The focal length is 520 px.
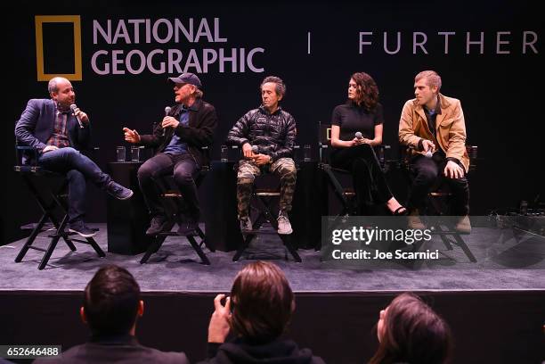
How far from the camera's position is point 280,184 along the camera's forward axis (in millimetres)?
4262

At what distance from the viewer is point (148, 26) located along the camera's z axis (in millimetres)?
6047

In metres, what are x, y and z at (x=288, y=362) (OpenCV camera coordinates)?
(0.05, 0.55, 1.59)

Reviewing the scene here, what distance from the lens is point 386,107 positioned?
6.17m

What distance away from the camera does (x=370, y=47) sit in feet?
19.9

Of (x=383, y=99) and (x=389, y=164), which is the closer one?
(x=389, y=164)

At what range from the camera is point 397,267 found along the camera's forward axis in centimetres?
402

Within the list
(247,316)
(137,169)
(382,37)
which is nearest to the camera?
(247,316)

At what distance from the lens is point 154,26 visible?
19.9ft

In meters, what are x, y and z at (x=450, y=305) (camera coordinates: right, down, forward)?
(1.13, 0.78, 3.27)

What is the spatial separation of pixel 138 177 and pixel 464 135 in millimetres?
2662

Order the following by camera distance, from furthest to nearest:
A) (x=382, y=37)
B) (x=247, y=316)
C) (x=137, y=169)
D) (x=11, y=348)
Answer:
1. (x=382, y=37)
2. (x=137, y=169)
3. (x=11, y=348)
4. (x=247, y=316)

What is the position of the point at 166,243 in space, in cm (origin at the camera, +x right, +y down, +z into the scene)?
(-103, 59, 502)

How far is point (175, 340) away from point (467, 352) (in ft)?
5.90

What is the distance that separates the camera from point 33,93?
619 centimetres

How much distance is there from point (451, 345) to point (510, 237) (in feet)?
12.8

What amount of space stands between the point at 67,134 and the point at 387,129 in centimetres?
363

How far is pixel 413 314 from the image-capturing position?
1619 millimetres

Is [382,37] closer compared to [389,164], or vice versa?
[389,164]

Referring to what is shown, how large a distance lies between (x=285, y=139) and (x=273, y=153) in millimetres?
221

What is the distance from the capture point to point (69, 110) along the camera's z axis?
175 inches

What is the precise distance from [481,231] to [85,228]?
4.05 meters

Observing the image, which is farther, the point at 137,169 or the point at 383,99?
the point at 383,99
